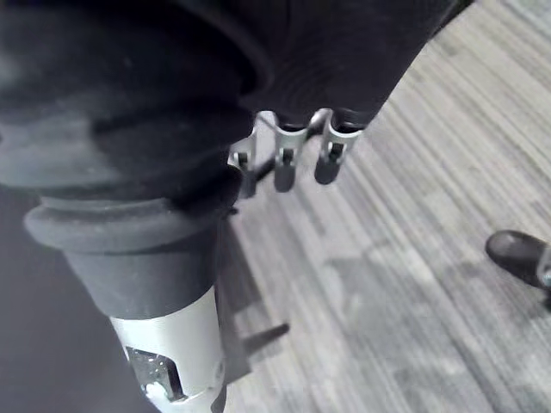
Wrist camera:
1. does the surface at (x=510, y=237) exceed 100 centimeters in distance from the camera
No
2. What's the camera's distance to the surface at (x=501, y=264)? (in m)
0.486 meters
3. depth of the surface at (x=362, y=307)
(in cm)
60.5 centimeters
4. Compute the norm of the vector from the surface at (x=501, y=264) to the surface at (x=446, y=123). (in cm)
30.6 centimeters
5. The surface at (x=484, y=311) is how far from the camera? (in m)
0.491 meters
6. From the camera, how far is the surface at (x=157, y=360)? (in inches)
2.7 inches
